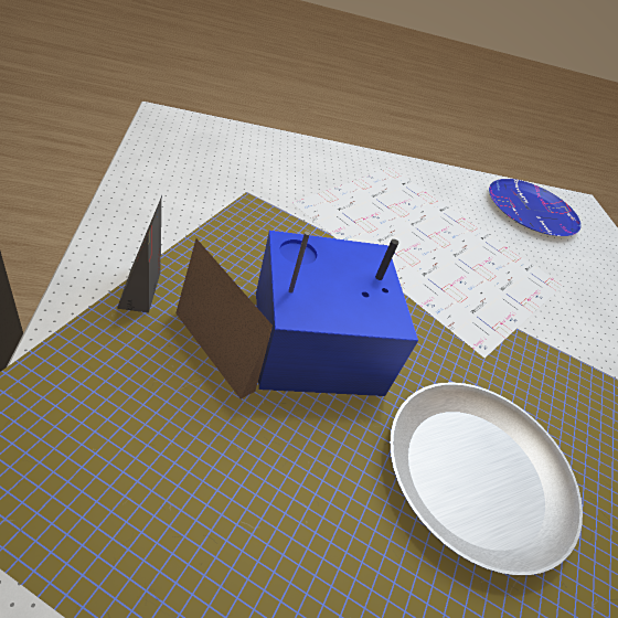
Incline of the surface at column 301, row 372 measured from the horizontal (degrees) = 90
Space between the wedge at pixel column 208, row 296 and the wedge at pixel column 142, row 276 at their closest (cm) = 2
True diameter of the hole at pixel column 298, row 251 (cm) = 3
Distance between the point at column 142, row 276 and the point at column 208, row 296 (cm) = 6
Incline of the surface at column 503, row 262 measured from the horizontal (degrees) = 0
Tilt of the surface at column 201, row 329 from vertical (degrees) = 10
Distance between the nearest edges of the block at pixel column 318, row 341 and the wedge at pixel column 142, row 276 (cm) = 9
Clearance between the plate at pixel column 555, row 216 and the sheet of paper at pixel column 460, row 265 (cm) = 6
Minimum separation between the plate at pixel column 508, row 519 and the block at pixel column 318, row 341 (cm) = 2
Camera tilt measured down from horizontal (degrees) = 44
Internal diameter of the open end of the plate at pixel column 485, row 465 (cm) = 15
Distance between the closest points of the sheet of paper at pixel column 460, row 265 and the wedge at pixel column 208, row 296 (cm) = 21
